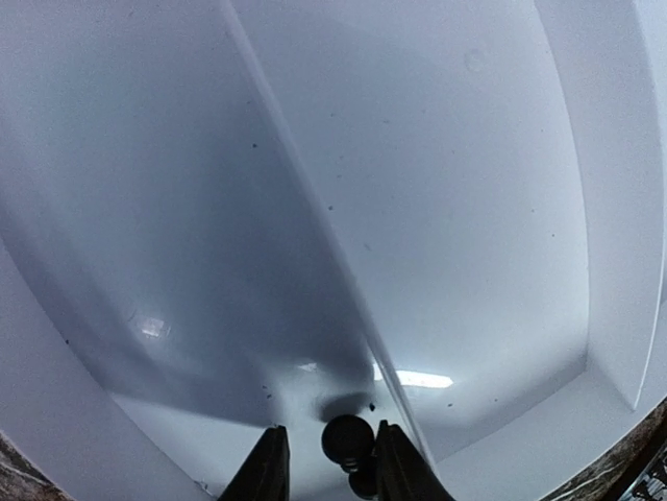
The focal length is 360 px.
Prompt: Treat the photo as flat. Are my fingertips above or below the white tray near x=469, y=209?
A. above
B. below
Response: B. below

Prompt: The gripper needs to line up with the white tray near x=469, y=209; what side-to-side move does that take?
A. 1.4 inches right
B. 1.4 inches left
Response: A. 1.4 inches right

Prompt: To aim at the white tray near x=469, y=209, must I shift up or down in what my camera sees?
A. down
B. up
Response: B. up

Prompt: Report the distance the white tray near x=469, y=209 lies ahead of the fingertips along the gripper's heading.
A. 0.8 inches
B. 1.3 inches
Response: A. 0.8 inches

